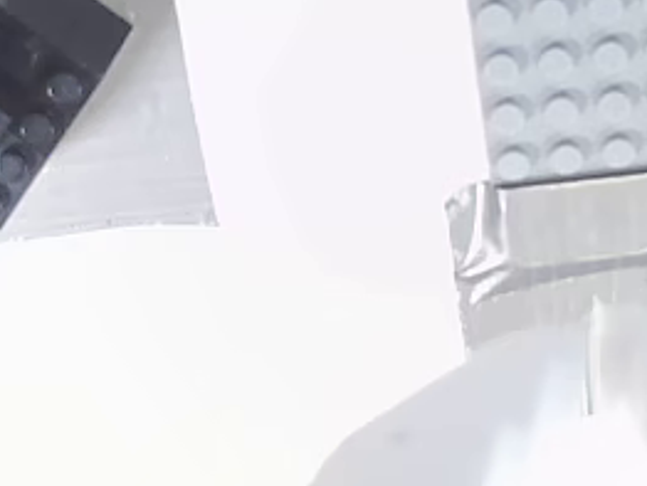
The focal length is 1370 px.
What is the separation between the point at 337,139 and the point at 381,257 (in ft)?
0.073

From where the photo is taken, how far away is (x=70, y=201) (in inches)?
8.58

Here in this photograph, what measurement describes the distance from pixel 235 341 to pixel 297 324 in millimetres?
12

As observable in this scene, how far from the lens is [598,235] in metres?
0.213

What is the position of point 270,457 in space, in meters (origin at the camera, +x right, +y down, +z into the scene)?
(-0.010, 0.039, 0.242)

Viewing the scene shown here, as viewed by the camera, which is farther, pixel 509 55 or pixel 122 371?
pixel 122 371

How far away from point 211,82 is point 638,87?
0.212 ft

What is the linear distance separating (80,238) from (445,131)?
6.4cm

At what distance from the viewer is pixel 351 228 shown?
216 mm

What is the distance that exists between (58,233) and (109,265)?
0.010 meters

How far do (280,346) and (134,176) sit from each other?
0.128ft

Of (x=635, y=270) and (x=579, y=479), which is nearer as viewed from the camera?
(x=635, y=270)

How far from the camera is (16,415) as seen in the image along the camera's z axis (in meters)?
0.243

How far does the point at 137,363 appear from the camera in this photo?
0.234 meters

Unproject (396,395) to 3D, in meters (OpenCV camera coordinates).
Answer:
(0.012, 0.027, 0.234)

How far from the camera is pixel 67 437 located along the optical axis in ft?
0.803

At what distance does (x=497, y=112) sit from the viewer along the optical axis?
0.202 meters

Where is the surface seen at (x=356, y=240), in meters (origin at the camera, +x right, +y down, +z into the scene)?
(0.005, 0.000, 0.217)

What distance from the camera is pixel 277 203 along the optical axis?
0.706 ft

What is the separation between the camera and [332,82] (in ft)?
0.667

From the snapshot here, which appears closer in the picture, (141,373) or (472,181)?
(472,181)
